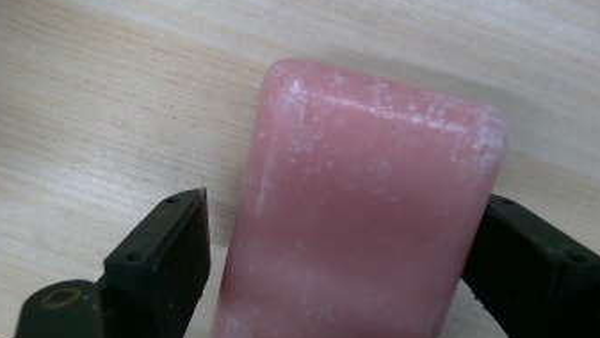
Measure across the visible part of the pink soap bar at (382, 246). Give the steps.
True size ≈ 5.0 cm
Opposite edges: (237, 210), (462, 266)
Size in pixels = sqrt((462 - 237)^2 + (266 - 210)^2) = 232 px
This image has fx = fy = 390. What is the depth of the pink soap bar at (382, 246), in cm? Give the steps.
Depth = focal length * true size / size in pixels = 390 * 5.0 / 232 = 8.4 cm
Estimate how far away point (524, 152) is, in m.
0.104
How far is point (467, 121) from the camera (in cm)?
7.7
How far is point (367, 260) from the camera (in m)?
0.083
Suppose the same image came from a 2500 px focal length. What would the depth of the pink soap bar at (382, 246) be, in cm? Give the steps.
Depth = focal length * true size / size in pixels = 2500 * 5.0 / 232 = 53.9 cm
